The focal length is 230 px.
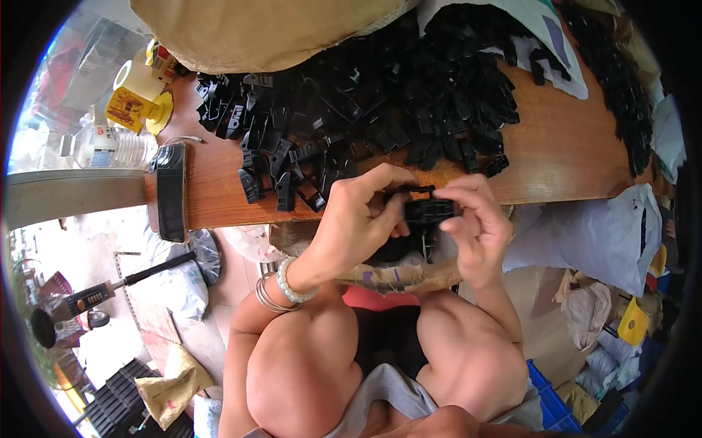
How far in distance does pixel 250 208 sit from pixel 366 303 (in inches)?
13.36

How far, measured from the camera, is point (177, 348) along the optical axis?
1.03m

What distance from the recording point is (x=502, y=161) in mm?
239

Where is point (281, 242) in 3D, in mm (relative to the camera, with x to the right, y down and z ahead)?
(-100, 37, 330)

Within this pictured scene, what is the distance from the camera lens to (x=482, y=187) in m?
0.17

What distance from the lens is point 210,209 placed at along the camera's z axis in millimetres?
295

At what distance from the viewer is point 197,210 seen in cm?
29.6

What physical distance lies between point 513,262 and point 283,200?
91.3 cm

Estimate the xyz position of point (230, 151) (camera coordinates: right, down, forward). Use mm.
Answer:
(-169, -95, 282)

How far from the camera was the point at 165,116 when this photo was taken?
0.28 metres

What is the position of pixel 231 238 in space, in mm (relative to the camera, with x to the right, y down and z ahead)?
(-353, 65, 614)

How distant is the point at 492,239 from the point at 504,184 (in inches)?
5.52

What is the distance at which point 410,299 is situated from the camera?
0.52 meters

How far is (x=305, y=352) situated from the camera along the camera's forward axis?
0.18 metres

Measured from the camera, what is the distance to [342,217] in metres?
0.18

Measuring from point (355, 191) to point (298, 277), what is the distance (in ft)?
0.34
